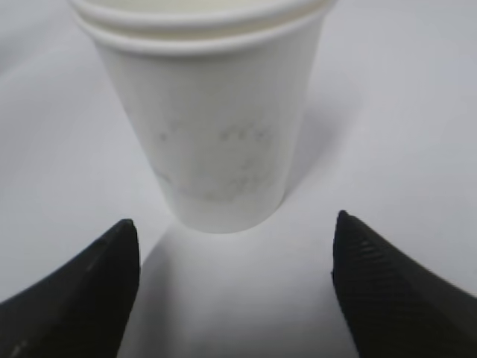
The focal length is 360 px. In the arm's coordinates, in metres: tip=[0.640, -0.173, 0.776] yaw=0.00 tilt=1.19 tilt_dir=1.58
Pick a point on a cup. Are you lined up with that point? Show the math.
Cup: at (213, 127)
Going straight down, the gripper lands at: (236, 266)
Gap right in the picture ≈ -0.006 m
Gap up in the picture ≈ 0.009 m
Picture right, in the arm's axes = (cos(yaw), sin(yaw)) = (cos(0.00), sin(0.00)) = (1.000, 0.000)
Picture up, in the arm's axes = (-sin(yaw), cos(yaw)) = (0.000, 1.000)
Move = gap right · picture right + gap up · picture up = -0.006 · (1.000, 0.000) + 0.009 · (0.000, 1.000) = (-0.006, 0.009) m
New position = tip + move = (0.640, -0.173) + (-0.006, 0.009) = (0.634, -0.164) m
Length of the move = √((-0.006)² + 0.009²) = 0.011 m
Lined up (within 0.02 m)? 0.011 < 0.02, so yes
